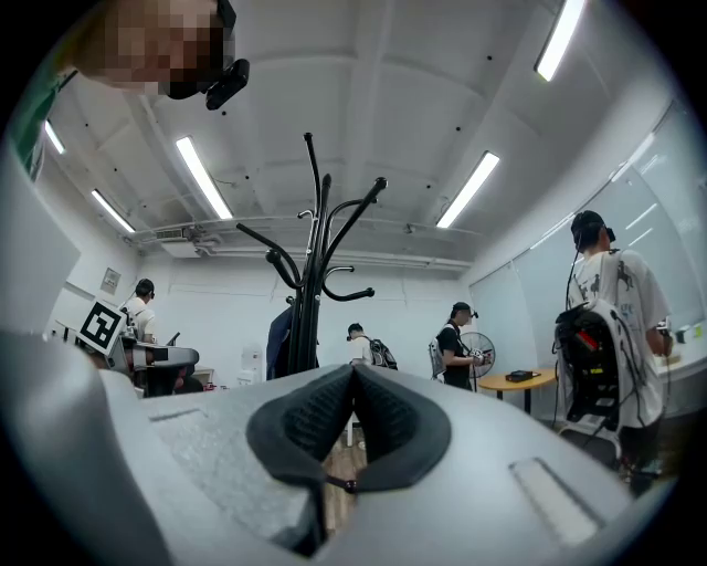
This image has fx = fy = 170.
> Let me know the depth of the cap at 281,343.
30.8 cm
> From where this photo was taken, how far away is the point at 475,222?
285.2 cm
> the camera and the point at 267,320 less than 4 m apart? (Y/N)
Y
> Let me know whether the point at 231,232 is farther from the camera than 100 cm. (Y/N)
Y
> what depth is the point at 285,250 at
266.7 cm
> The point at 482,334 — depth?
256.4 cm
